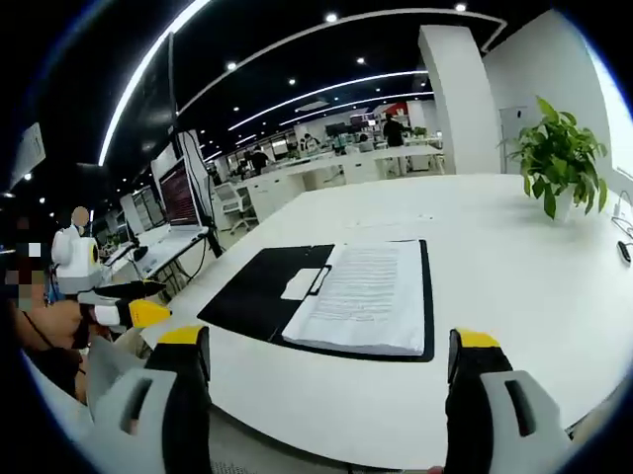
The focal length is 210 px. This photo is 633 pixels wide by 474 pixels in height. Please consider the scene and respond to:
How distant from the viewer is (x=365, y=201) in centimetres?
82.8

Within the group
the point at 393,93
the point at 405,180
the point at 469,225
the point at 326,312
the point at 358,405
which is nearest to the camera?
the point at 358,405

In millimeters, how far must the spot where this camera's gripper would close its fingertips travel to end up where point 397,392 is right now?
153

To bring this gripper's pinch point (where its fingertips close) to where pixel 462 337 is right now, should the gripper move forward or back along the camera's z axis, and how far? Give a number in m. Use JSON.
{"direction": "back", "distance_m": 0.053}

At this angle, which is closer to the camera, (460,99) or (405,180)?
(405,180)

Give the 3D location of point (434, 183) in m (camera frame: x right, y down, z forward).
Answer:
(0.523, -0.284, 0.871)

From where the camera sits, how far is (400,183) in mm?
991

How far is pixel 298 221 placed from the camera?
81.2 cm

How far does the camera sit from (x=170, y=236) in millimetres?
654

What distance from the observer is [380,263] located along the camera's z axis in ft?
1.361

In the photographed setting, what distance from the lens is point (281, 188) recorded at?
106.84 inches

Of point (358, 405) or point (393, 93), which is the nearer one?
point (358, 405)

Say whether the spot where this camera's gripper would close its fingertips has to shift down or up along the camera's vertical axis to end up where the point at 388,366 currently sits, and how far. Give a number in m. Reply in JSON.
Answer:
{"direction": "down", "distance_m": 0.098}

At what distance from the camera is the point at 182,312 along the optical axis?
434mm

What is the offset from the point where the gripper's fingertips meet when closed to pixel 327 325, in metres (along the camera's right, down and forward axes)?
(0.000, 0.065, 0.176)

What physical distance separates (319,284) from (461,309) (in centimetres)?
26.3

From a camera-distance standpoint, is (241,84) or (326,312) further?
(241,84)

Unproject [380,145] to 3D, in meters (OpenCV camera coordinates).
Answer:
(1.228, -2.158, 4.181)

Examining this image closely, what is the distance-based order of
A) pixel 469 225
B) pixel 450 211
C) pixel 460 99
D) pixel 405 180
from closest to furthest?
pixel 469 225
pixel 450 211
pixel 405 180
pixel 460 99

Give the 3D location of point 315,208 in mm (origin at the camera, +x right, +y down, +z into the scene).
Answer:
(-44, -149, 917)

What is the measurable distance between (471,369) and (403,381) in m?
0.195

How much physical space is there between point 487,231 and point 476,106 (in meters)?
2.589

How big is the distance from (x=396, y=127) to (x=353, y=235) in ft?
14.229

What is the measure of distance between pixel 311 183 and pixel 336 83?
3035 mm

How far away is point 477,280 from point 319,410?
327 mm

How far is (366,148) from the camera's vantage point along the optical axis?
369.2cm

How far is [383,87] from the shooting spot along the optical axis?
486.8 centimetres
